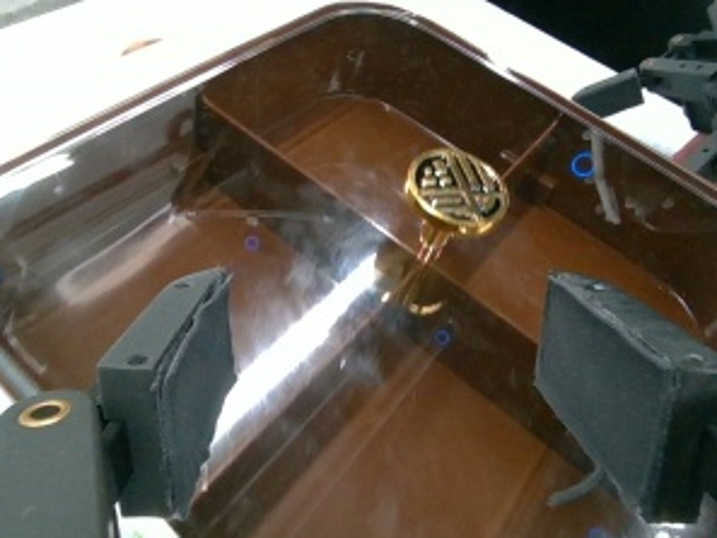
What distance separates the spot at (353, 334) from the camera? approx. 226 millimetres
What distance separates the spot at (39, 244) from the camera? approx. 201 millimetres
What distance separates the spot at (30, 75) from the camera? approx. 290 millimetres
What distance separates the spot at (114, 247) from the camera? approx. 229 millimetres
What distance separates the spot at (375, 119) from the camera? approx. 310 millimetres
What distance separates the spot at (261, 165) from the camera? approx. 230 millimetres
